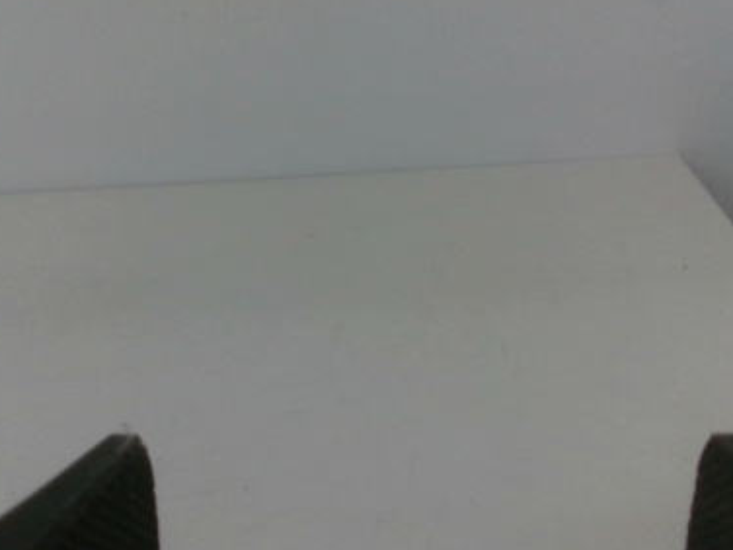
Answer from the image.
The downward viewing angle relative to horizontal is 30°.
